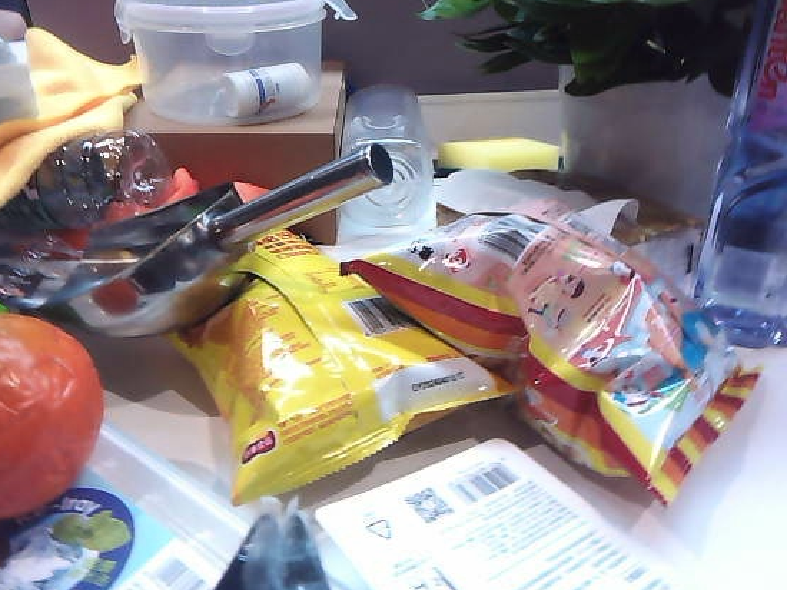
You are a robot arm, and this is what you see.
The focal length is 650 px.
lateral correction for the scoop = left
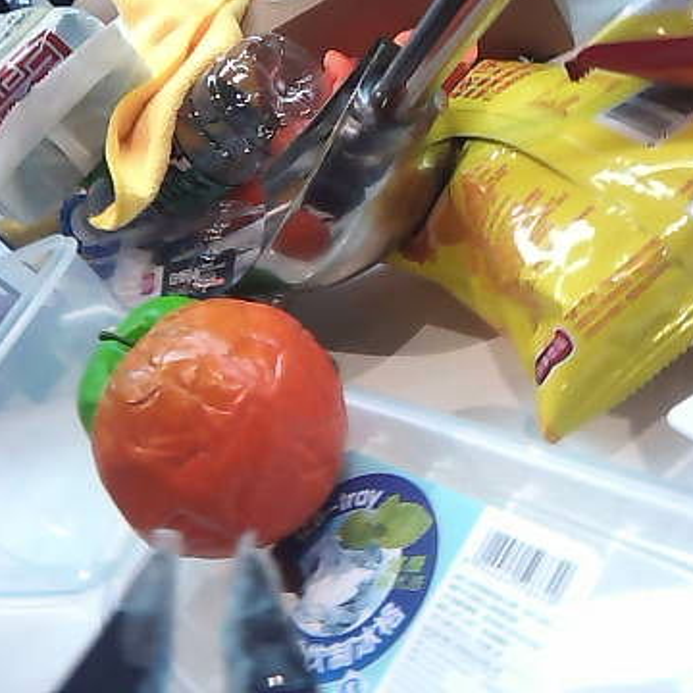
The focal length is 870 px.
lateral correction for the scoop at (362, 174) = right
